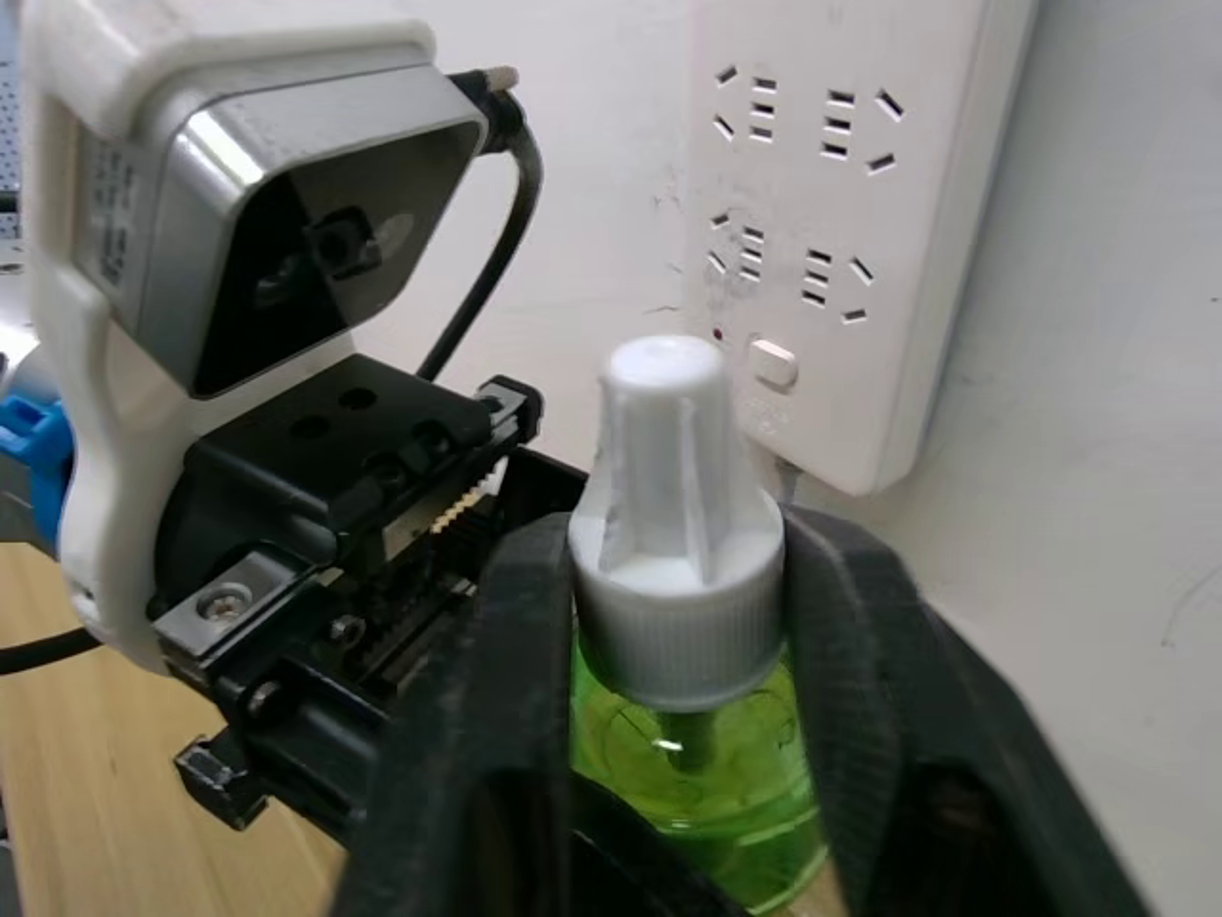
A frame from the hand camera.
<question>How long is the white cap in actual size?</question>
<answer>around 4.4 centimeters</answer>
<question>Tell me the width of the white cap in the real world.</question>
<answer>around 2.5 centimeters</answer>
